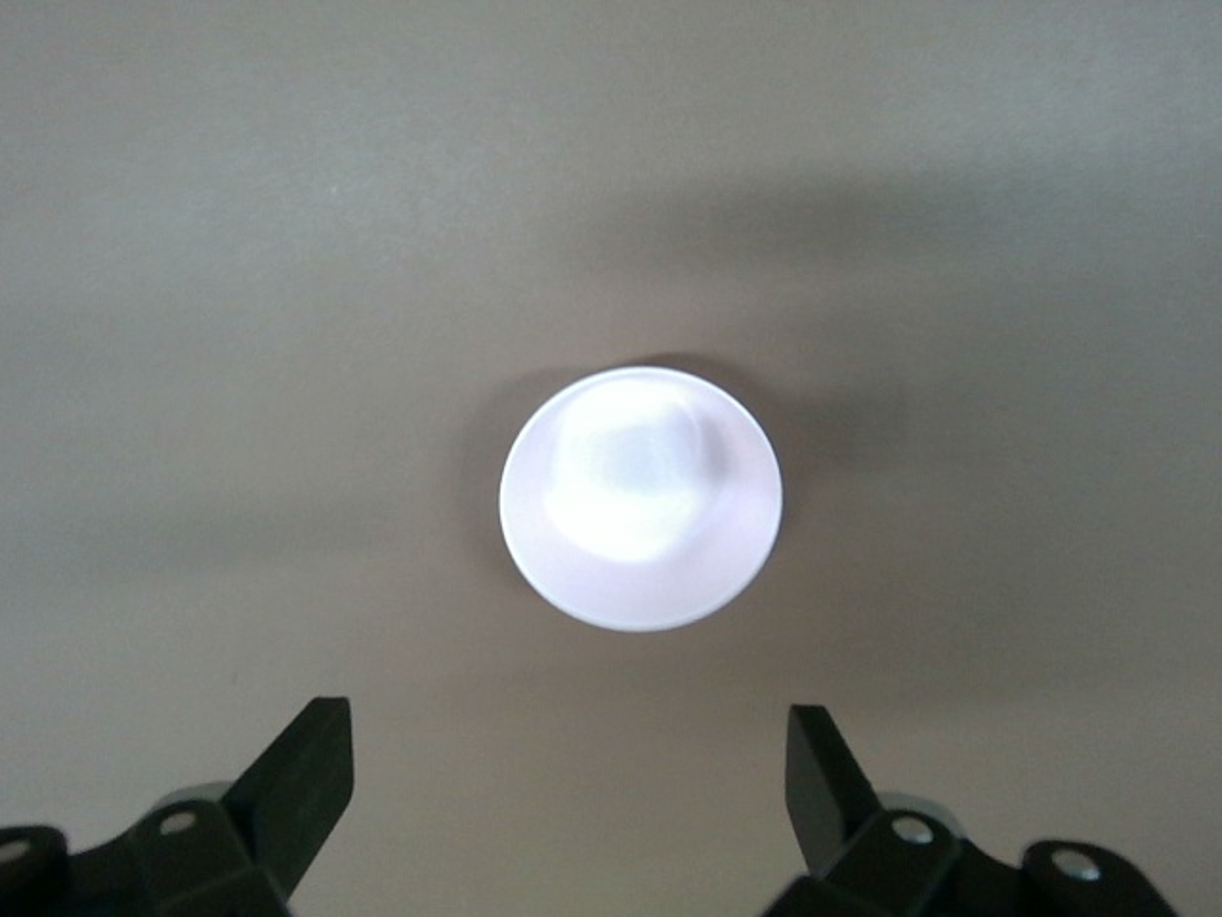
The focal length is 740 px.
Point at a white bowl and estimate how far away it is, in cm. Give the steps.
Location: (642, 478)
Endpoints: (501, 498), (779, 498)
Apparent size = 779 - 501 = 278 px
Actual size: about 12.1 cm
Distance from the camera = focal length * actual size / apparent size = 740 * 12.1 / 278 = 32.2 cm
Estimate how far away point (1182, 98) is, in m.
0.301
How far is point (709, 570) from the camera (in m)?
0.337
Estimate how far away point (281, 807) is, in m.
0.120
